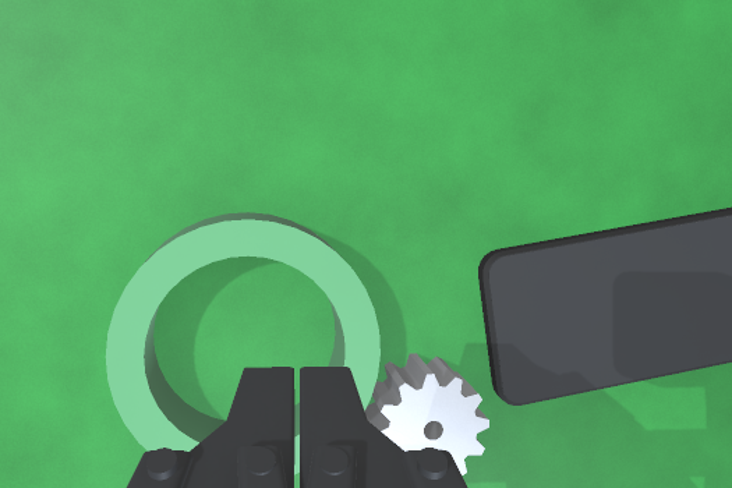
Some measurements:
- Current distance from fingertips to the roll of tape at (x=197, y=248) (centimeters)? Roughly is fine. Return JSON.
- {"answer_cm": 11}
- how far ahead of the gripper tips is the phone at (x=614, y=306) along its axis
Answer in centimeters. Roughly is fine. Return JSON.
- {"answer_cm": 12}
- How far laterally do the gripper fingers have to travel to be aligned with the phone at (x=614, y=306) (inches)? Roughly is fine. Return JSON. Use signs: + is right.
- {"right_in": 5}
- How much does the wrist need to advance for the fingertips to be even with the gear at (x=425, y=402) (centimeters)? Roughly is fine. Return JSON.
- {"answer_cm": 8}
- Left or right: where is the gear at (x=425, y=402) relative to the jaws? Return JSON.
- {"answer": "right"}
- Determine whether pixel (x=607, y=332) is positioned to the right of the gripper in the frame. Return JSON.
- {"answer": true}
